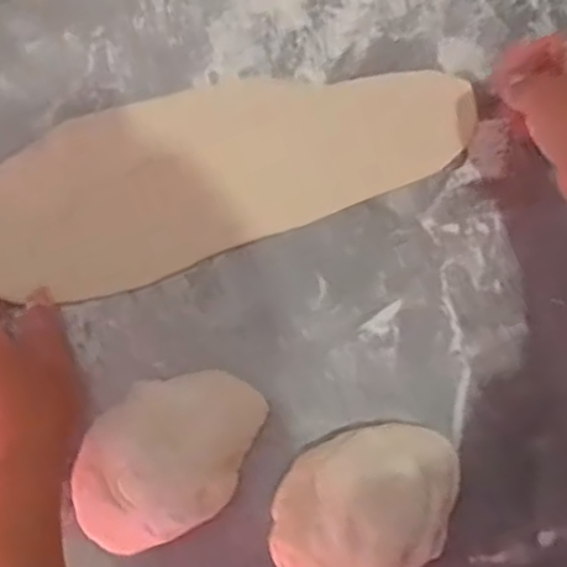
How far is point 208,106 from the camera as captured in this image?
20.67 inches

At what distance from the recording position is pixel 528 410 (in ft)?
1.751

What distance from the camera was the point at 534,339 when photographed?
0.543 meters

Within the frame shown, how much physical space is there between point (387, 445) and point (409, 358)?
65 mm

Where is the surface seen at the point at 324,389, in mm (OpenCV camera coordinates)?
(25, 71, 507)

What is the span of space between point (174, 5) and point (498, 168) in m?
0.256

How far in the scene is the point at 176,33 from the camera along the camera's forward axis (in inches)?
20.90

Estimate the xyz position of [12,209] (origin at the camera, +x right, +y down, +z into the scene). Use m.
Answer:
(-0.185, -0.051, 0.492)

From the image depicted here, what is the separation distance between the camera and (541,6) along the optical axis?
58.8 centimetres

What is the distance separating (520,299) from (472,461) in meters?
0.116

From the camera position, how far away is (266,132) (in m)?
0.527

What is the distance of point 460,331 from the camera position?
1.735ft

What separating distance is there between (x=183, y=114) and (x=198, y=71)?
33 millimetres

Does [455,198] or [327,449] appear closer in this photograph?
[327,449]

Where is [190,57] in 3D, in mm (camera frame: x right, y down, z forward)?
(-67, -160, 529)

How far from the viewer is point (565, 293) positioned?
21.75 inches

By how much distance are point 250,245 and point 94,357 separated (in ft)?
0.426

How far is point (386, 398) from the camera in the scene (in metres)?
0.510

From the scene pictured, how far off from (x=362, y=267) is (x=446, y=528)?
0.575 feet
